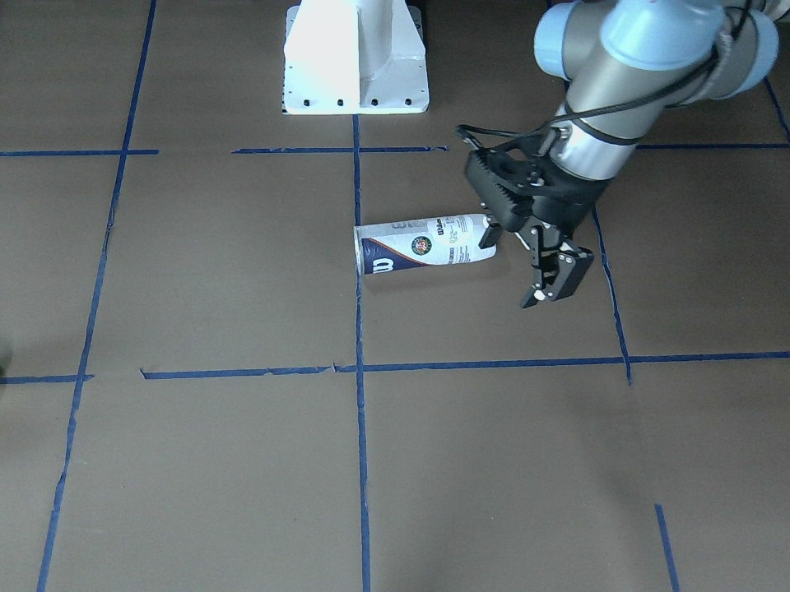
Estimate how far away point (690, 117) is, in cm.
106.3
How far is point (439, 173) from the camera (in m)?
0.980
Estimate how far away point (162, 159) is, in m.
0.963
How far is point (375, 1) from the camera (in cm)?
91.2
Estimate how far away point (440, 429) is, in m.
0.801
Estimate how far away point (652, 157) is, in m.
1.017
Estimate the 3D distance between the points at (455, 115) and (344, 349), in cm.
48.7
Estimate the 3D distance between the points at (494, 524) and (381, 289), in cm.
37.6
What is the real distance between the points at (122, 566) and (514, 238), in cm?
73.0
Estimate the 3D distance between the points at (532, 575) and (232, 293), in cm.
58.1
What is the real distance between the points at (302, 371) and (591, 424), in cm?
42.2
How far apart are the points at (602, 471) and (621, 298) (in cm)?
27.2
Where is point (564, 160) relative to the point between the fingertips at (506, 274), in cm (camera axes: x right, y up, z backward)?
2.1, 9.2, 15.8
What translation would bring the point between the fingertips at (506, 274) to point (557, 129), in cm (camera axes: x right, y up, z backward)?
1.0, 11.5, 17.5
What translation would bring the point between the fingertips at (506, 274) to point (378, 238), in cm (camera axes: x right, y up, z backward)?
-15.4, 6.1, -18.7
